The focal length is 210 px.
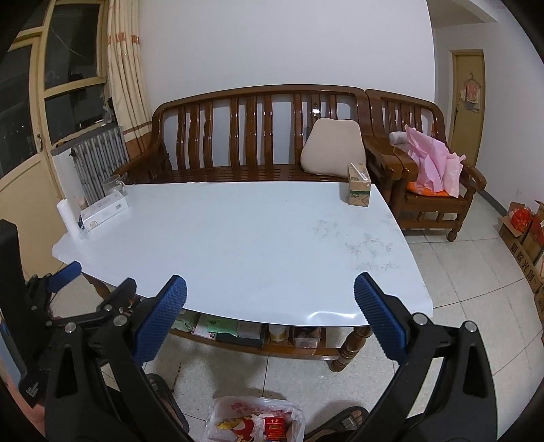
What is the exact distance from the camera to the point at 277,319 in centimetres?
29.1

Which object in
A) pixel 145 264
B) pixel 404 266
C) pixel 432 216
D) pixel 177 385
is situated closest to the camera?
pixel 404 266

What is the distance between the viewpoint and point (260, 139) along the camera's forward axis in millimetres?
1434

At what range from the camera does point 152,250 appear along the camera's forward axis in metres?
0.430

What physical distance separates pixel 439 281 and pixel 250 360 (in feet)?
3.398

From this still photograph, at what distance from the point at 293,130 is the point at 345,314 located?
1.403m

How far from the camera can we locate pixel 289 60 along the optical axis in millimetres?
1173

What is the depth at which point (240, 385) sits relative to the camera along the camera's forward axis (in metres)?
0.565

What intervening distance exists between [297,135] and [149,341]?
1467mm

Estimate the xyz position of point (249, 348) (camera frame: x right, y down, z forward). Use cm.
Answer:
(-7.0, 39.8, 54.7)

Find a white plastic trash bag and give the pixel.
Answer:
(255, 420)

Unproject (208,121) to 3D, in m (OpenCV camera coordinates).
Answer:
(-0.487, -0.741, 1.436)

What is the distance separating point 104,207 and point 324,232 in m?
0.697

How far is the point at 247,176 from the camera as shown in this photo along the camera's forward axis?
1329mm

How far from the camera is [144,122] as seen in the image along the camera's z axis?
4.378 ft

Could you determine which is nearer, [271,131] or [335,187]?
[335,187]

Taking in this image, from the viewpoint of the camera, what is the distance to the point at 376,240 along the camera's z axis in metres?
0.410

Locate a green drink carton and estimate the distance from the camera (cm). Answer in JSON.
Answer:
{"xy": [359, 190], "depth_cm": 49.7}

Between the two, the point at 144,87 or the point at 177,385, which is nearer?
the point at 177,385
